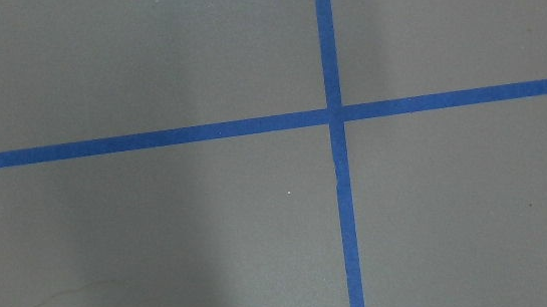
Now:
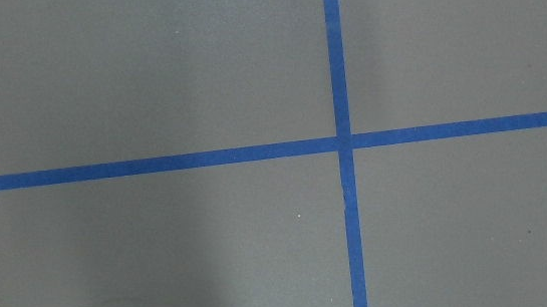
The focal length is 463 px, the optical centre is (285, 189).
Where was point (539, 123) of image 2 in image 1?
[540, 91]
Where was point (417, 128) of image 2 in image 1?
[411, 99]
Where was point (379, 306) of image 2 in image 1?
[374, 285]
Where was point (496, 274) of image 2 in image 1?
[496, 250]
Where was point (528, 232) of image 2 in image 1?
[529, 206]
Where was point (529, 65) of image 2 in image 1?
[529, 30]
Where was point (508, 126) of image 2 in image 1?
[507, 95]
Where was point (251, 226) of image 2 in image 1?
[240, 203]
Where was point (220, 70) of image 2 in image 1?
[203, 41]
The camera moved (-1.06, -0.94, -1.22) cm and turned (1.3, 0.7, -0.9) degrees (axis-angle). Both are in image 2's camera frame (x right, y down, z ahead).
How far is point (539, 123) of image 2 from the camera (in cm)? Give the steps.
Match in image 1: (540, 91)
Lens distortion: small
Without the rotation = (540, 91) rotated by (-1.3, -0.7, 0.9) degrees = (533, 106)
Parallax in y = 106 − 123 = -17 px
Pixels from centre = 106 − 189 = -83 px
Depth = (focal length × move down − pixels from centre × move ahead) / parallax = (463 × (-0.94) − (-83) × (-1.22)) / (-17) = (-435.22 − 101.26) / (-17) = -536.48 / (-17) = 31.6 cm
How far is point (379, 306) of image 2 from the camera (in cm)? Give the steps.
Match in image 1: (374, 285)
Lens distortion: small
Without the rotation = (374, 285) rotated by (-1.3, -0.7, 0.9) degrees = (367, 297)
Parallax in x = 367 − 379 = -12 px
Pixels from centre = 367 − 285 = 82 px
Depth = (focal length × move right − pixels from centre × move ahead) / parallax = (463 × (-1.06) − 82 × (-1.22)) / (-12) = (-490.78 − (-100.04)) / (-12) = -390.74 / (-12) = 32.6 cm
